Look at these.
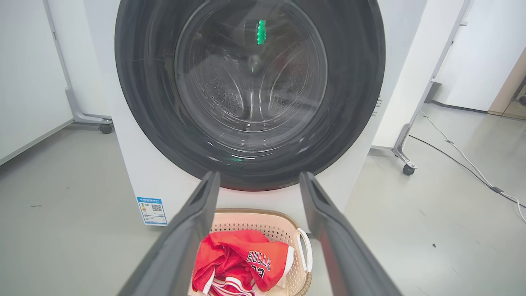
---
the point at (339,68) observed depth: 320 millimetres
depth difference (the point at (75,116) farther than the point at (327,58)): 619 millimetres
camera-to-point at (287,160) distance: 398 millimetres
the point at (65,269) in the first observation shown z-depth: 417 millimetres
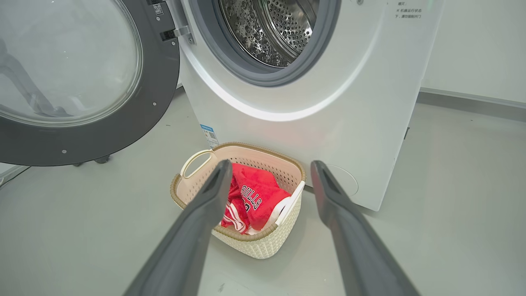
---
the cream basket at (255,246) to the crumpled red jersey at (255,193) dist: 114 millimetres
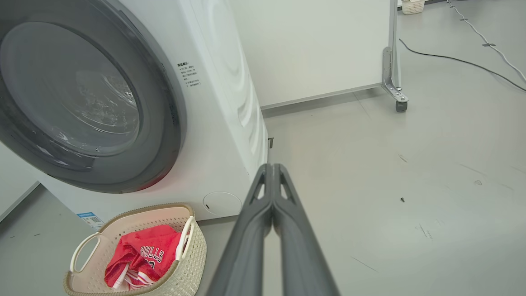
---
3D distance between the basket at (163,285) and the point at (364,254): 427 millimetres
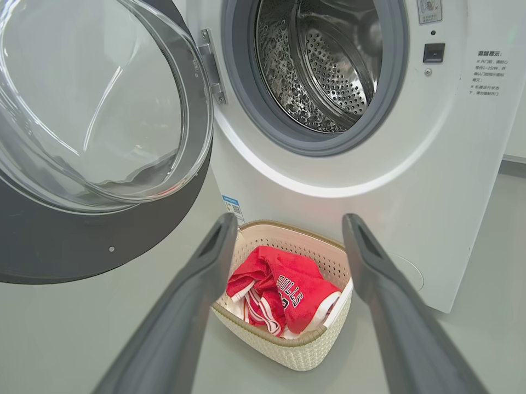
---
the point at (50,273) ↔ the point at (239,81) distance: 389 millimetres
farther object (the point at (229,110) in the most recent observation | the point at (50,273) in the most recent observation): the point at (229,110) in the most recent observation
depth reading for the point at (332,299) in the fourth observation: 438 millimetres
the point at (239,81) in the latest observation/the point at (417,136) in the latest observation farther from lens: the point at (239,81) in the latest observation
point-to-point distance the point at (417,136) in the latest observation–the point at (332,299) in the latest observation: 284 millimetres
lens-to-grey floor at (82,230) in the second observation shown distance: 582 millimetres
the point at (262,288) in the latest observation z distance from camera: 526 millimetres
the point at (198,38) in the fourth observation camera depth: 460 millimetres
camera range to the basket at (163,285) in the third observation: 404 millimetres
